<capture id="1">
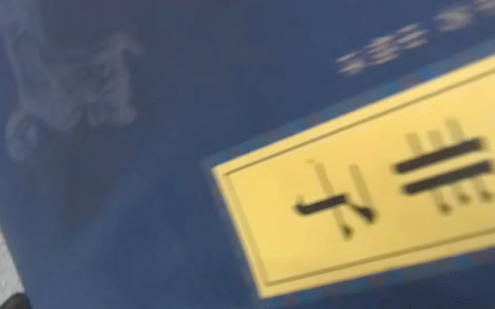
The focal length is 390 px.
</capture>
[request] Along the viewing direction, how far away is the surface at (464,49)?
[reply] The depth is 73 millimeters.
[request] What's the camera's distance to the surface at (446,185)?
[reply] 81 millimeters, roughly.
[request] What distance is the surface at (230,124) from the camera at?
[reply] I'd say 92 millimeters.
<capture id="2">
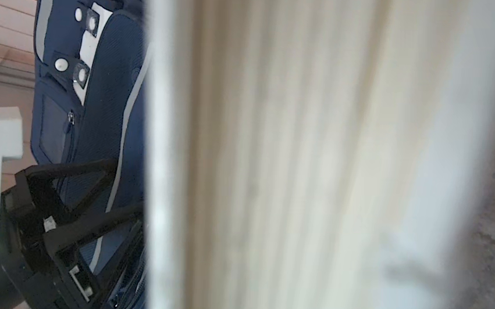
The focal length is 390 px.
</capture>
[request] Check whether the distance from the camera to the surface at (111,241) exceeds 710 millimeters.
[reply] No.
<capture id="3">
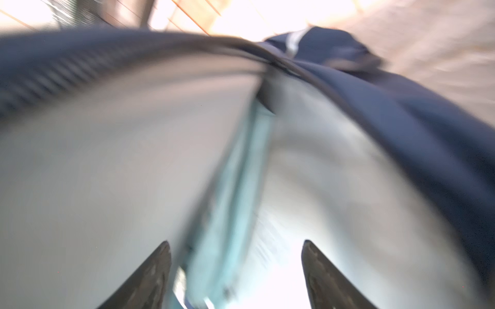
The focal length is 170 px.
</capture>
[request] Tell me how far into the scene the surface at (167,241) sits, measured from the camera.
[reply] Roughly 153 millimeters.
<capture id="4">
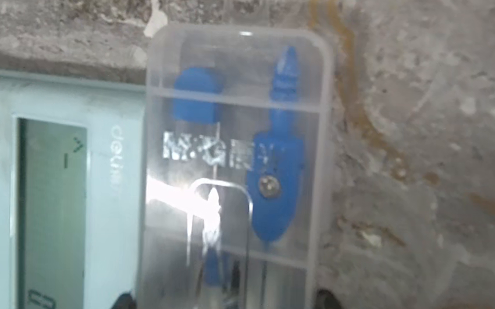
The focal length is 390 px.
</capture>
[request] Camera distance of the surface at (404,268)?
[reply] 97 millimeters.
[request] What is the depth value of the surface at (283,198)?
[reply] The depth is 90 millimeters.
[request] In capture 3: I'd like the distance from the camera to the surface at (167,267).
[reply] Its depth is about 87 millimeters.
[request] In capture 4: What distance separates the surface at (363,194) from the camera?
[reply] Roughly 96 millimeters from the viewpoint.
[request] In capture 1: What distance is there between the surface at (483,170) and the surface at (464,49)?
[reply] 22 millimeters or so.
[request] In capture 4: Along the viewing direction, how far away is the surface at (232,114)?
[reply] The camera is 89 millimeters from the surface at (232,114).
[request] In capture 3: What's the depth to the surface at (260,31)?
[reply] 387 millimeters.
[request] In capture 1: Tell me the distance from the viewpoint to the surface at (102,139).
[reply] Approximately 105 millimeters.
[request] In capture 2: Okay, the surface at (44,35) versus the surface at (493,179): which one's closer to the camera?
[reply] The surface at (493,179) sits closer.
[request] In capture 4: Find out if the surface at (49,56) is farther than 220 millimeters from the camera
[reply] No.
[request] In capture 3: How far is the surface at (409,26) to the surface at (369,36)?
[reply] Around 42 millimeters, point to point.
